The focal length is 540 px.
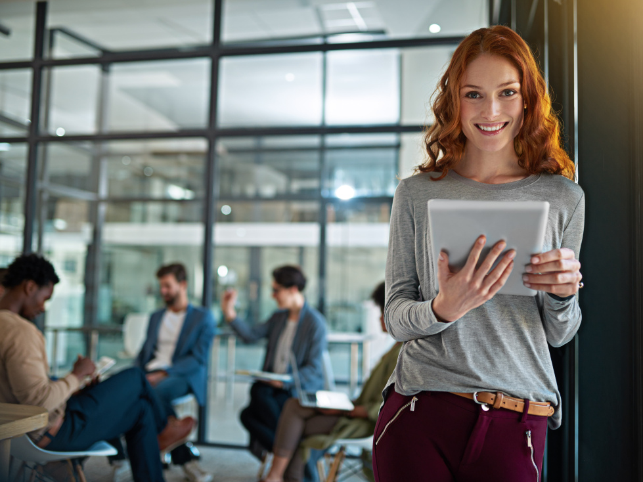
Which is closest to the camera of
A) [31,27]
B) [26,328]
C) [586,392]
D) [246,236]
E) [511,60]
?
[511,60]

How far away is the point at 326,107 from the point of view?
5230 mm

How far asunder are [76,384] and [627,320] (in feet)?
7.54

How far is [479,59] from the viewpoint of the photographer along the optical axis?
3.70ft

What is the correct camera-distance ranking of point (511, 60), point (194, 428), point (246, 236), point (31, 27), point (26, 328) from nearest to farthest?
point (511, 60)
point (26, 328)
point (194, 428)
point (31, 27)
point (246, 236)

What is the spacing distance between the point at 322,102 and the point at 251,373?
2870 mm

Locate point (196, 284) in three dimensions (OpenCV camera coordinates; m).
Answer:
(-1.31, 0.45, 5.72)

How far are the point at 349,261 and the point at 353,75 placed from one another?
6.23 feet

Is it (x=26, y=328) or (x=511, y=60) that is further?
(x=26, y=328)

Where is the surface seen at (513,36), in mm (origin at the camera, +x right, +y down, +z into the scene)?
(397, -423, 1122)

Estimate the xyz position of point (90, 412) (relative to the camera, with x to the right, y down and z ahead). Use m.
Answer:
(-1.09, 0.81, 2.59)

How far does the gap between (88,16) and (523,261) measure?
5.34 meters

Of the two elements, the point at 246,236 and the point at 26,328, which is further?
the point at 246,236

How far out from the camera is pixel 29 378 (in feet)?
7.74

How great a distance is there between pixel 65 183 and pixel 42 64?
114 centimetres

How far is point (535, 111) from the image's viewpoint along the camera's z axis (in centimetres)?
113

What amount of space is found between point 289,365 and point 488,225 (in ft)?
10.4

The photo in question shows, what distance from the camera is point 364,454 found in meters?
2.82

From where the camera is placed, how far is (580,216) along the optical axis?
1.11 m

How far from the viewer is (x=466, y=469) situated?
40.6 inches

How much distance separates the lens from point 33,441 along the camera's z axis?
2.41m

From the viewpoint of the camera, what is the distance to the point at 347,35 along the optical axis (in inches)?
179
